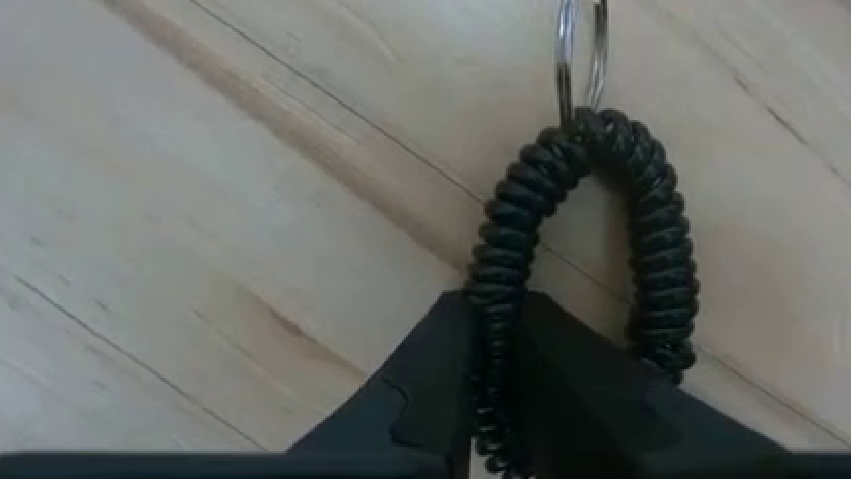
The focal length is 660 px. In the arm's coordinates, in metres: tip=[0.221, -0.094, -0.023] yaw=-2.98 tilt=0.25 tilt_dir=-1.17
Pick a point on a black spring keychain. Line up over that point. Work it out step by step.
Black spring keychain: pixel (594, 220)
Spot straight below the gripper: (495, 316)
Gap right in the image ≈ 0.014 m
Gap up in the image ≈ 0.018 m
Image right, in the arm's axes = (cos(yaw), sin(yaw)) = (cos(-2.98), sin(-2.98)) = (-0.987, -0.161)
Image up, in the arm's axes = (-sin(yaw), cos(yaw)) = (0.161, -0.987)
Move = gap right × image right + gap up × image up = 0.014 × (-0.987, -0.161) + 0.018 × (0.161, -0.987) = (-0.011, -0.020) m
Target = tip + move = (0.221, -0.094) + (-0.011, -0.020) = (0.210, -0.114) m
Length of the move = √((-0.011)² + (-0.020)²) = 0.023 m
Lined up already (within 0.02 m)? 0.023 ≥ 0.02, so no
